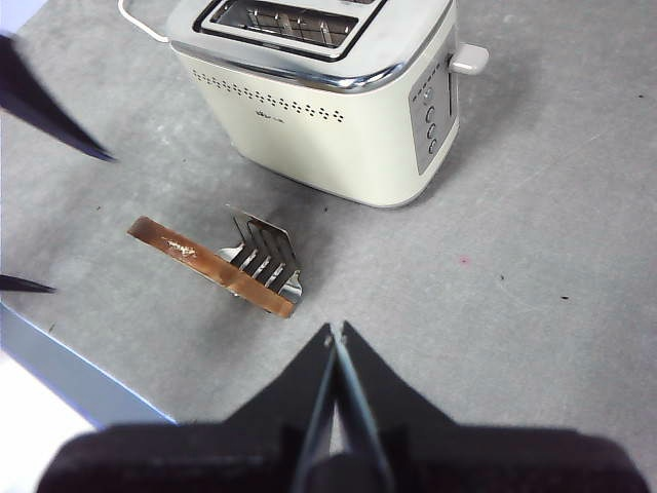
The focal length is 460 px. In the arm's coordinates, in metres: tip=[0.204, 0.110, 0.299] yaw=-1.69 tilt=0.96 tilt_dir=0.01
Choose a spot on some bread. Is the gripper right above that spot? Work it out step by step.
Bread: at (206, 262)
Going straight down, the gripper lands at: (403, 482)
Gap right in the picture ≈ -0.126 m
Gap up in the picture ≈ 0.132 m
Picture right, in the arm's axes = (cos(yaw), sin(yaw)) = (cos(-1.69), sin(-1.69)) = (-0.119, -0.993)
Picture up, in the arm's axes = (-sin(yaw), cos(yaw)) = (0.993, -0.119)
Move = gap right × picture right + gap up × picture up = -0.126 × (-0.119, -0.993) + 0.132 × (0.993, -0.119) = (0.146, 0.109) m
New position = tip + move = (0.204, 0.110) + (0.146, 0.109) = (0.350, 0.219) m
Length of the move = √(0.146² + 0.109²) = 0.182 m
Lined up (within 0.02 m)? 0.182 ≥ 0.02, so no
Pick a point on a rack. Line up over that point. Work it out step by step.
Rack: at (262, 252)
Going straight down, the gripper lands at: (403, 482)
Gap right in the picture ≈ -0.129 m
Gap up in the picture ≈ 0.213 m
Picture right, in the arm's axes = (cos(yaw), sin(yaw)) = (cos(-1.69), sin(-1.69)) = (-0.119, -0.993)
Picture up, in the arm's axes = (-sin(yaw), cos(yaw)) = (0.993, -0.119)
Move = gap right × picture right + gap up × picture up = -0.129 × (-0.119, -0.993) + 0.213 × (0.993, -0.119) = (0.227, 0.103) m
New position = tip + move = (0.204, 0.110) + (0.227, 0.103) = (0.431, 0.213) m
Length of the move = √(0.227² + 0.103²) = 0.249 m
Lined up to begin with (within 0.02 m)? 0.249 ≥ 0.02, so no
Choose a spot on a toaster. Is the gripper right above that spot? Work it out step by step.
Toaster: at (329, 92)
Going straight down, the gripper lands at: (403, 482)
Gap right in the picture ≈ -0.027 m
Gap up in the picture ≈ 0.241 m
Picture right, in the arm's axes = (cos(yaw), sin(yaw)) = (cos(-1.69), sin(-1.69)) = (-0.119, -0.993)
Picture up, in the arm's axes = (-sin(yaw), cos(yaw)) = (0.993, -0.119)
Move = gap right × picture right + gap up × picture up = -0.027 × (-0.119, -0.993) + 0.241 × (0.993, -0.119) = (0.243, -0.002) m
New position = tip + move = (0.204, 0.110) + (0.243, -0.002) = (0.447, 0.108) m
Length of the move = √(0.243² + (-0.002)²) = 0.243 m
Lined up (within 0.02 m)? 0.243 ≥ 0.02, so no
